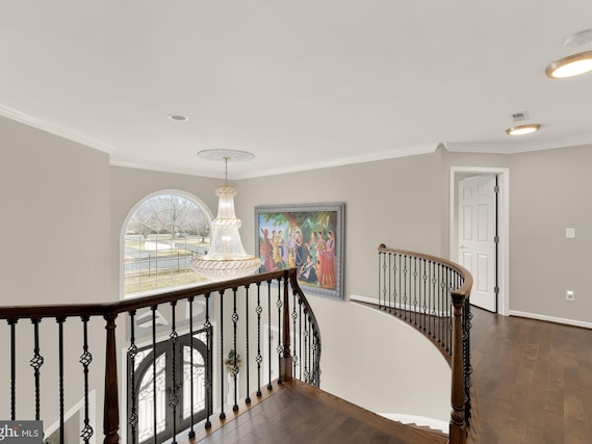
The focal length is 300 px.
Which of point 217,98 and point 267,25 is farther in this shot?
point 217,98

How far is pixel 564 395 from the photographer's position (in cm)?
227

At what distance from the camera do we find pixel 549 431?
191 cm

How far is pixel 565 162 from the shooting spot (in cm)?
373

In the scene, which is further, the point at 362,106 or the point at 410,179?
the point at 410,179

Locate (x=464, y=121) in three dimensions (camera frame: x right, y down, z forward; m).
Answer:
(1.75, -1.05, 3.11)

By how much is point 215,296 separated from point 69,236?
3770mm

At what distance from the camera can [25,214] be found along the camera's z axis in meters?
3.06

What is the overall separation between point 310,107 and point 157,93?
129cm

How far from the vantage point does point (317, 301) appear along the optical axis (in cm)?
542

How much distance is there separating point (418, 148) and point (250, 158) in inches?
99.5

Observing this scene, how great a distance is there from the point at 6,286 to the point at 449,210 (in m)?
4.95

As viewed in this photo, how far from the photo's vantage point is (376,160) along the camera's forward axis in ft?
15.2

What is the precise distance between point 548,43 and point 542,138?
8.54ft

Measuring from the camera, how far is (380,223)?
4.60m

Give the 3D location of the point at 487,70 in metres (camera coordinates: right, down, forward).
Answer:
(1.32, -1.04, 2.06)

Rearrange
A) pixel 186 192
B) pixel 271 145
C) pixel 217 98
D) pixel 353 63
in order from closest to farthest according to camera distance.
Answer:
pixel 353 63
pixel 217 98
pixel 271 145
pixel 186 192

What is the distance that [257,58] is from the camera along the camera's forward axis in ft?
6.43

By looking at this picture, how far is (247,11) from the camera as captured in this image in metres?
1.52

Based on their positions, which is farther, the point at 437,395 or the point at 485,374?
the point at 437,395

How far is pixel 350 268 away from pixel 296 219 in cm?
143

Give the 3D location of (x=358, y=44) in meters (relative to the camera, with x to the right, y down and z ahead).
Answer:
(0.37, -1.04, 1.78)

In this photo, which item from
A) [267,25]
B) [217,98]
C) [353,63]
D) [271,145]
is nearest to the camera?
[267,25]
